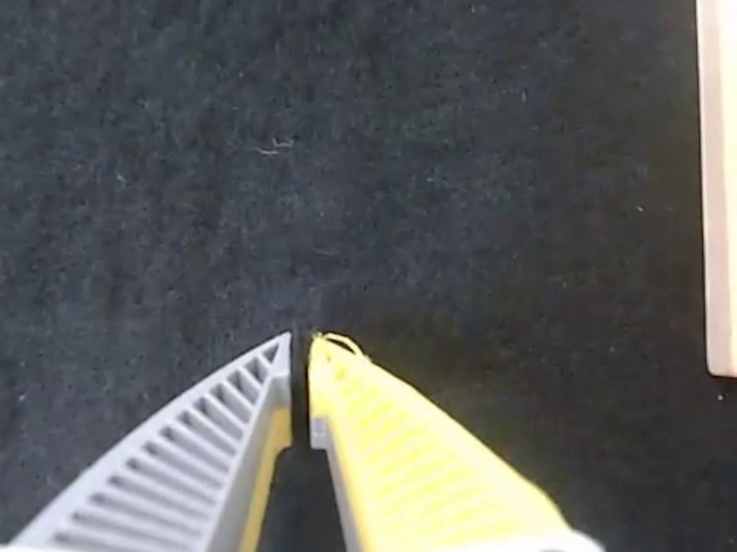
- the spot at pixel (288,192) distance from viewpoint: 0.139 m
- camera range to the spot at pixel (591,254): 0.143 m
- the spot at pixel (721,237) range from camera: 0.143 m
